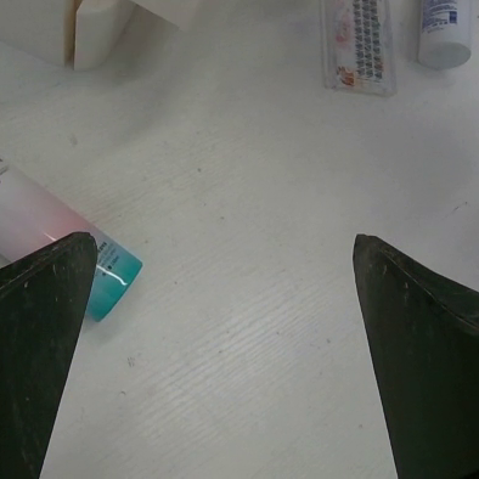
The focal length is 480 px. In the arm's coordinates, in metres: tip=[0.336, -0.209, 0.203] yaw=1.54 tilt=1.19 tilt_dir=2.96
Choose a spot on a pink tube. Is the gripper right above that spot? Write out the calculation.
Pink tube: pixel (11, 221)
Where the gripper would land: (135, 289)
Error right in the image ≈ -0.077 m
Error up in the image ≈ 0.031 m
Image right, in the arm's axes = (cos(yaw), sin(yaw)) = (cos(1.54), sin(1.54)) = (0.031, 1.000)
Image up, in the arm's axes = (-sin(yaw), cos(yaw)) = (-1.000, 0.031)
Move = error right × image right + error up × image up = -0.077 × (0.031, 1.000) + 0.031 × (-1.000, 0.031) = (-0.033, -0.076) m
New position = tip + move = (0.336, -0.209) + (-0.033, -0.076) = (0.303, -0.285) m
Length of the move = √((-0.033)² + (-0.076)²) = 0.083 m
Lined up (within 0.02 m)? 0.083 ≥ 0.02, so no
